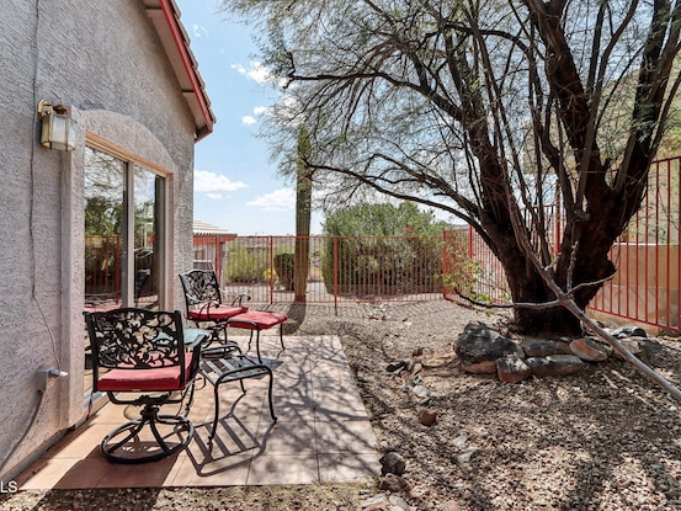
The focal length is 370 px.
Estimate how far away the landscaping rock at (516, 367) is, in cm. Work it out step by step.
Opposite edges: (496, 369), (531, 369)
Physical size ≈ 36.1 cm
Apparent size = 531 - 496 = 35 px
Depth = focal length * physical size / apparent size = 370 * 36.1 / 35 = 381.6 cm
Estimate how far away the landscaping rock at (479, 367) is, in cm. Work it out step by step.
Opposite edges: (461, 367), (497, 367)
Physical size ≈ 38.9 cm
Apparent size = 497 - 461 = 36 px
Depth = focal length * physical size / apparent size = 370 * 38.9 / 36 = 399.8 cm
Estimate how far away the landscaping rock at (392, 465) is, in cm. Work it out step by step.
Opposite edges: (380, 462), (406, 462)
Physical size ≈ 18.7 cm
Apparent size = 406 - 380 = 26 px
Depth = focal length * physical size / apparent size = 370 * 18.7 / 26 = 266.1 cm
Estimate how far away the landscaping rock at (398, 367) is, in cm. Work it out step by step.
Opposite edges: (385, 368), (411, 364)
Physical size ≈ 34.0 cm
Apparent size = sqrt((411 - 385)^2 + (368 - 364)^2) = 26 px
Depth = focal length * physical size / apparent size = 370 * 34.0 / 26 = 483.8 cm
